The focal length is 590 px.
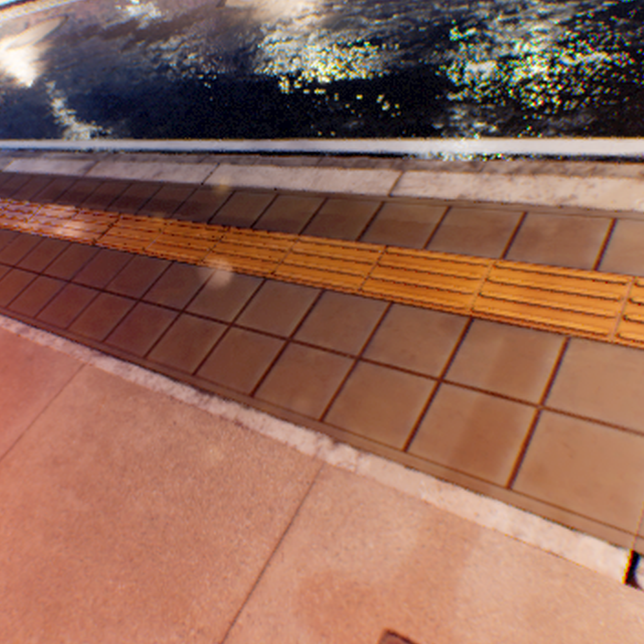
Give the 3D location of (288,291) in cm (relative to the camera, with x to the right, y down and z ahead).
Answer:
(-19, -15, 290)

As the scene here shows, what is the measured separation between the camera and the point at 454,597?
1.81 meters

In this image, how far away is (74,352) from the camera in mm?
3034

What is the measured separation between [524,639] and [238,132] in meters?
4.07

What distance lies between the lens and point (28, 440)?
2.67 m

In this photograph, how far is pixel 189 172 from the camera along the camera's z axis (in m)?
4.06

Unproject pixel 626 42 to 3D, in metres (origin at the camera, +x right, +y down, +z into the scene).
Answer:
(1.84, -1.75, 3.98)

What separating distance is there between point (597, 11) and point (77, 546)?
466cm

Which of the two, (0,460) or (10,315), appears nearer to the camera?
(0,460)

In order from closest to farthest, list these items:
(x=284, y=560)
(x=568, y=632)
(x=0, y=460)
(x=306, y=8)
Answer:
1. (x=568, y=632)
2. (x=284, y=560)
3. (x=0, y=460)
4. (x=306, y=8)

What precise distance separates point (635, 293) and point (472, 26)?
3.26 m

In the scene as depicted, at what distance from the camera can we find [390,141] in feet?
13.1

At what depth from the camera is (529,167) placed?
133 inches

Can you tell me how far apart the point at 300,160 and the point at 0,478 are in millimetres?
2798

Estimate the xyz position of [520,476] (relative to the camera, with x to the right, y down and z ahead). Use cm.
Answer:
(60, 48, 201)

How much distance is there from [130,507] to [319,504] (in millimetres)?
773

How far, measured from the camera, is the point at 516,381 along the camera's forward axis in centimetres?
225

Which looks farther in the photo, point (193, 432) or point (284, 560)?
point (193, 432)

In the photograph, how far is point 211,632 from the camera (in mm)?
1885

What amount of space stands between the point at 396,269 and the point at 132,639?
185 centimetres

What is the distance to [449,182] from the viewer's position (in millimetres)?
3151

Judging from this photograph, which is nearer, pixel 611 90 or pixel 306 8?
pixel 611 90

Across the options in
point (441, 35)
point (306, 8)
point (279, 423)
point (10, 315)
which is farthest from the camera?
point (306, 8)
